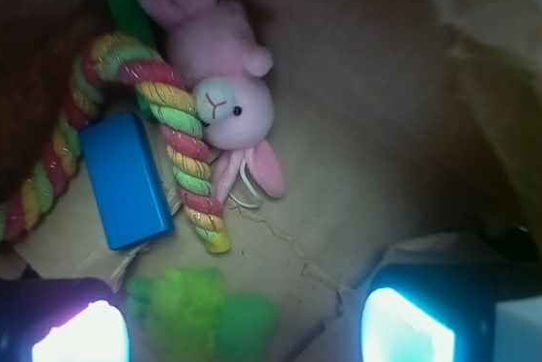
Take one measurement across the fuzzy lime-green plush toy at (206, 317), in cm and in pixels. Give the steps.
True span ≈ 7.7 cm
Edge pixels: (131, 314), (276, 321)
Span in pixels = √((276 − 131)² + (321 − 314)²) = 145 px
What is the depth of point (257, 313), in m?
0.15
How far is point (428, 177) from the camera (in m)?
0.17
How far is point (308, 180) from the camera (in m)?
0.18
